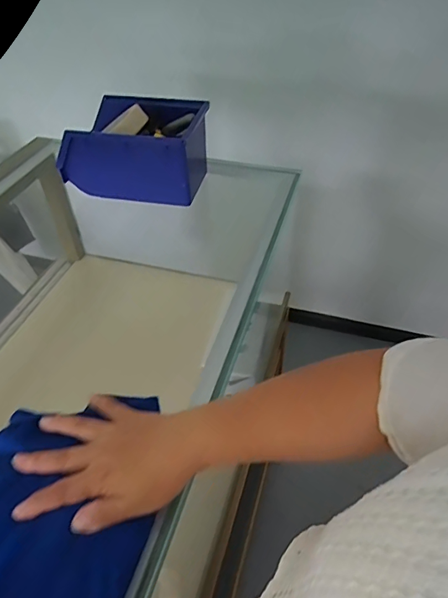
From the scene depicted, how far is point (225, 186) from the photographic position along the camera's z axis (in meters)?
0.81

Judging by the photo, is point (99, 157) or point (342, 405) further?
point (99, 157)

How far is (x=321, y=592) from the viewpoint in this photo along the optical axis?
0.735ft

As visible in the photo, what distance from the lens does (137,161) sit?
64.8 centimetres

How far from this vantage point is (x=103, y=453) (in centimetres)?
36.3

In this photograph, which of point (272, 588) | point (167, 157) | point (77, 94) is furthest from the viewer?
point (77, 94)

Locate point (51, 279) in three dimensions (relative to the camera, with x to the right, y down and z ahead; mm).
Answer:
(-398, -45, 1006)

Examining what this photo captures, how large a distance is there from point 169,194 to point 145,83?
0.96m

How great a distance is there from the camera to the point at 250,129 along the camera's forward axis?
1.39 m

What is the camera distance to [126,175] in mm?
672

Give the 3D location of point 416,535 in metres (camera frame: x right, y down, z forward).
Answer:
(0.088, 0.108, 0.201)

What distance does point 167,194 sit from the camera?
67.9 centimetres

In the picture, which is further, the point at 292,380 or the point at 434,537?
the point at 292,380

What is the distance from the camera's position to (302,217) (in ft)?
5.36

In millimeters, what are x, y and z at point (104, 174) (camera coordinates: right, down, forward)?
(-186, -193, 678)

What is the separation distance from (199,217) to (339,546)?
0.73 meters

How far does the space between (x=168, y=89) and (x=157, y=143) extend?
92.3cm

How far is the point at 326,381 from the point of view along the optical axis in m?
0.35

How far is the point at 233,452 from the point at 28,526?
0.18 meters

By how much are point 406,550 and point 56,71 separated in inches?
68.78

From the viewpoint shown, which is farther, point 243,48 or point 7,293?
point 7,293

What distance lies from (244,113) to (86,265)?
691 mm

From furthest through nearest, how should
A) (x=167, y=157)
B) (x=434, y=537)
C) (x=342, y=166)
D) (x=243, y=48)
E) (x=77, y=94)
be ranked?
(x=77, y=94) > (x=342, y=166) > (x=243, y=48) > (x=167, y=157) > (x=434, y=537)
